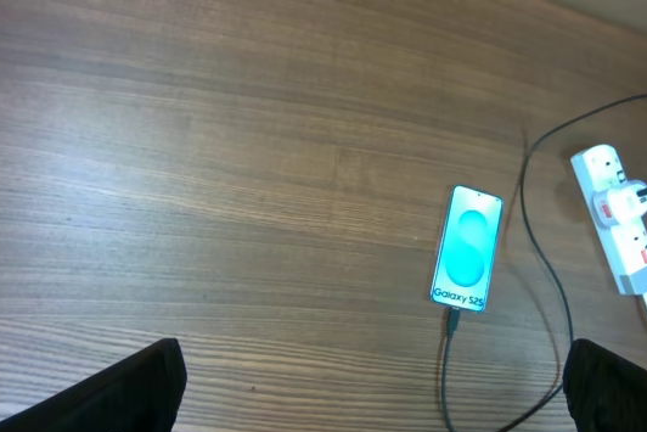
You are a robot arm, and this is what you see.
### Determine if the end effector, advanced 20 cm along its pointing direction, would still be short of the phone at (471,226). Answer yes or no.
yes

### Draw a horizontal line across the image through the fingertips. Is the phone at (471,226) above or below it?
above

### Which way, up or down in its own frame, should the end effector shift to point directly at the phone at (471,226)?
down

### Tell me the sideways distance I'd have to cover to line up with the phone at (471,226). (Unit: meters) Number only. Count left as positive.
-0.113

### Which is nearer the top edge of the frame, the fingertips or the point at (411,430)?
the fingertips

